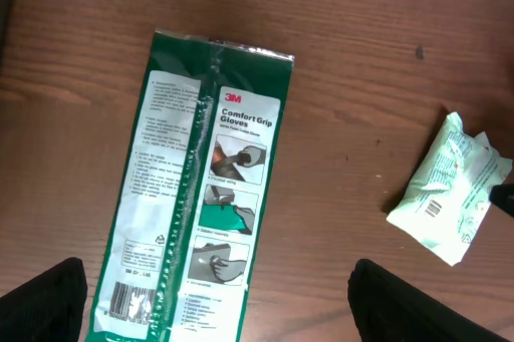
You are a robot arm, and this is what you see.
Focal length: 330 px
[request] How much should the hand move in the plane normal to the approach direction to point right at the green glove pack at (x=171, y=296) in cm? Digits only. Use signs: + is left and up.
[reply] [+3.8, -15.7]
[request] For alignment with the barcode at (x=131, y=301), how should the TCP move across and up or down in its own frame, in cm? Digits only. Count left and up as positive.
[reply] [+7.2, -15.7]
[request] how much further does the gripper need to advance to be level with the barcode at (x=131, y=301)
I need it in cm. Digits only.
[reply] 12.6
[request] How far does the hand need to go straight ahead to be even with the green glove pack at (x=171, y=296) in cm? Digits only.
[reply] 13.1
